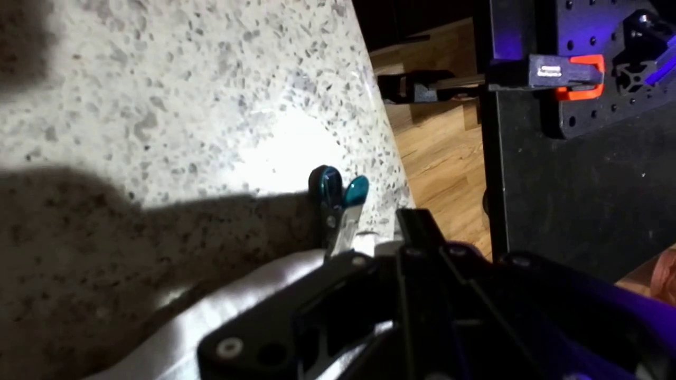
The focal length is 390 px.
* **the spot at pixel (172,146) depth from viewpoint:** 156 millimeters
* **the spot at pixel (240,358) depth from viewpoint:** 82 millimeters
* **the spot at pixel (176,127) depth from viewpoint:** 156 millimeters
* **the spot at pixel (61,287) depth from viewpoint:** 146 millimeters
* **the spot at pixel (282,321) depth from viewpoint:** 94 millimeters
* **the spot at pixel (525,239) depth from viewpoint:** 284 millimeters
